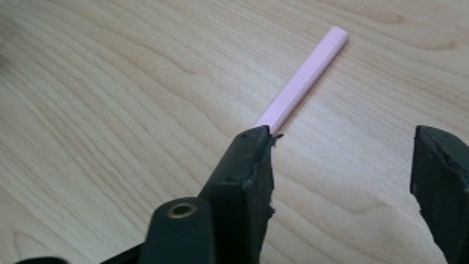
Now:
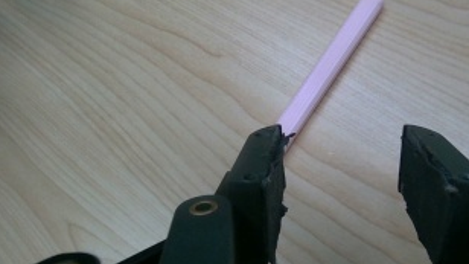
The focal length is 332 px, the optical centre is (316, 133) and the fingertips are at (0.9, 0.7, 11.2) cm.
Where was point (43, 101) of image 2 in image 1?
[2, 104]
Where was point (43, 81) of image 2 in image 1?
[5, 85]
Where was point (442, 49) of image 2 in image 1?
[398, 80]
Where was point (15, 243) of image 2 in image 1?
out of view
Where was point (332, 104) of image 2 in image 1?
[297, 123]
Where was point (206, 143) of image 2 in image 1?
[172, 154]
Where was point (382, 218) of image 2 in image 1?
[339, 231]
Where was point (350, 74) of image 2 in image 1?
[315, 96]
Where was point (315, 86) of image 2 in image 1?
[283, 105]
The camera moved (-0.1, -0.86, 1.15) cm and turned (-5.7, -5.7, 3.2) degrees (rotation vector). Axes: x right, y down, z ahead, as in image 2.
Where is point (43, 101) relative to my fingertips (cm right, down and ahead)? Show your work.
Same point in image 1: (2, 104)
Lens distortion: small, but the shift is too small to rely on once the turn is undone
Estimated depth ~ 21.8 cm
Right of the camera ~ -18.1 cm
Down from the camera ~ -2.2 cm
From the fingertips = (right, down, depth) - fingertips = (-18.1, -2.2, 21.8) - (0.9, 0.7, 11.2) = (-19.0, -2.9, 10.6) cm
Between the fingers? no
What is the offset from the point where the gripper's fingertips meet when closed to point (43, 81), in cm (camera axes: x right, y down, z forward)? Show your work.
Same point in image 1: (5, 85)
Lens distortion: small, but the shift is too small to rely on once the turn is undone
Estimated depth ~ 22.3 cm
Right of the camera ~ -18.5 cm
Down from the camera ~ -3.5 cm
From the fingertips = (right, down, depth) - fingertips = (-18.5, -3.5, 22.3) - (0.9, 0.7, 11.2) = (-19.4, -4.2, 11.1) cm
Between the fingers? no
